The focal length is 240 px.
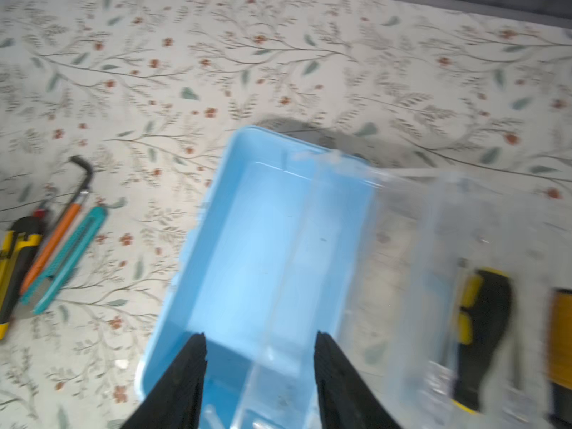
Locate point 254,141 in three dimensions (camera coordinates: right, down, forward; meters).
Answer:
(-0.037, -0.076, 0.263)

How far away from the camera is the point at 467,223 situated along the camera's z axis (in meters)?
0.309

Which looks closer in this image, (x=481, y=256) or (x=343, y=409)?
(x=343, y=409)

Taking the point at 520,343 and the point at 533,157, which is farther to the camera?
the point at 533,157

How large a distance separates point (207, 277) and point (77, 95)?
1.113 feet

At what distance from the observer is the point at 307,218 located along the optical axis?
11.99 inches

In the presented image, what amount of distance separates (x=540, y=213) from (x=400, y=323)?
0.203 meters

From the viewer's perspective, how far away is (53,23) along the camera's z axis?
0.364 meters

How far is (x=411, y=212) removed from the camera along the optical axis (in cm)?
31.0

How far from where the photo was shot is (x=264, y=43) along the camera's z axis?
0.356m

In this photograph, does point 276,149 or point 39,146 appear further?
point 39,146

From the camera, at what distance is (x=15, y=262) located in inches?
10.58

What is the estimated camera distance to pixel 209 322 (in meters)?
0.279

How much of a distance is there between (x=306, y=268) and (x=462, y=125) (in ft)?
0.872

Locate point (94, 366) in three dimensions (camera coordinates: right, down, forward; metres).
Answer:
(-0.232, 0.172, 0.271)

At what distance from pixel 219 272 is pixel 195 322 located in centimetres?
6.0

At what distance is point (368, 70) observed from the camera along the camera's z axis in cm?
34.7

